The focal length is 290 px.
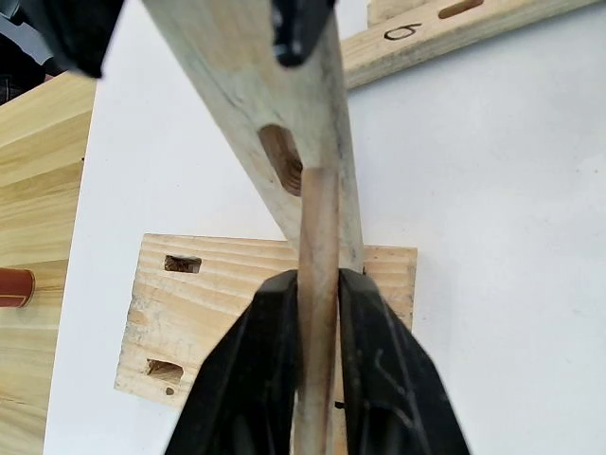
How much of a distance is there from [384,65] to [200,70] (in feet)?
0.649

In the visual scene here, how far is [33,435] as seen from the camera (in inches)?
13.17

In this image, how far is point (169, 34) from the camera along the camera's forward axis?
0.070 meters

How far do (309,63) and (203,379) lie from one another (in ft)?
0.237

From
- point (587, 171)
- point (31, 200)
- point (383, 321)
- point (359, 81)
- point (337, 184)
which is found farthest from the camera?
point (31, 200)

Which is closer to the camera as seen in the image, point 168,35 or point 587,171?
point 168,35

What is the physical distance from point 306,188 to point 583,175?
0.199 metres

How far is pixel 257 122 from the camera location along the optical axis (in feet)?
0.258

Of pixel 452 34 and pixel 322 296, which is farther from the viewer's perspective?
pixel 452 34

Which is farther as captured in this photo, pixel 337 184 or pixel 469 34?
pixel 469 34

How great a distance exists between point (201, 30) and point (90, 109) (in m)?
0.449

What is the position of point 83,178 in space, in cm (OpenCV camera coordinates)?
(-28.1, -8.7, 35.4)

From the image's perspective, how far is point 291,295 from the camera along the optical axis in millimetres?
81

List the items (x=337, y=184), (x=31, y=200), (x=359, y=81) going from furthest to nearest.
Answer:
1. (x=31, y=200)
2. (x=359, y=81)
3. (x=337, y=184)

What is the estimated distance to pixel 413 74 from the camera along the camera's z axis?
0.231 metres

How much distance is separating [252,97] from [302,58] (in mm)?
28

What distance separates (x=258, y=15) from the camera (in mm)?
61

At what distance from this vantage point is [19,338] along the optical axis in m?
0.371

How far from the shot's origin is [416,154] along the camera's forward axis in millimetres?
220

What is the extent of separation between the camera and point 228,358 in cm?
6.4

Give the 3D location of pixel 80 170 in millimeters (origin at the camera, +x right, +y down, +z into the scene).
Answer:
(-305, -104, 378)

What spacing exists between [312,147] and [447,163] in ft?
0.544

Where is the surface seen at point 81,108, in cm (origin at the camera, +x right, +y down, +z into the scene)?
(-32.1, -19.7, 39.9)
